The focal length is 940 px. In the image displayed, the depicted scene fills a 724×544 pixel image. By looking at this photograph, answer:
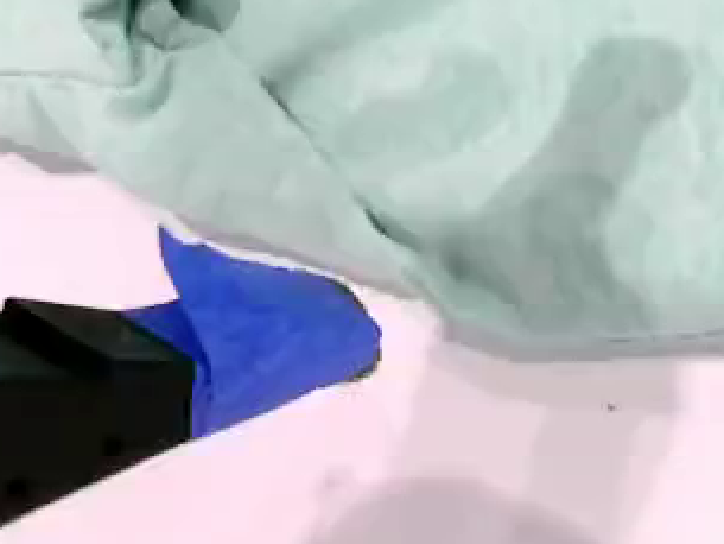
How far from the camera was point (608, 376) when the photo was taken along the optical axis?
0.398 ft

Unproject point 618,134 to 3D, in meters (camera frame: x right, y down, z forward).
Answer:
(0.033, -0.018, 0.123)

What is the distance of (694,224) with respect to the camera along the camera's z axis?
11.5cm

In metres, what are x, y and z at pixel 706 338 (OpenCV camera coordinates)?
(0.043, 0.008, 0.114)

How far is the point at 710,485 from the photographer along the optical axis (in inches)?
4.32

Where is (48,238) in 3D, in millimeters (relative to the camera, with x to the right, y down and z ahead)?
(-68, -7, 210)

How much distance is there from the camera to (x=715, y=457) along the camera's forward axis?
0.361ft

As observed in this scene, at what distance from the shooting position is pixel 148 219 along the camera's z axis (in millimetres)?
189

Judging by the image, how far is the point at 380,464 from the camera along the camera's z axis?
142 millimetres

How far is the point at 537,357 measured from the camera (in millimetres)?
129

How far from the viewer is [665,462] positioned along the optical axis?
0.11 meters

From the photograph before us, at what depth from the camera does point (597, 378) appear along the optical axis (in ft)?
0.40
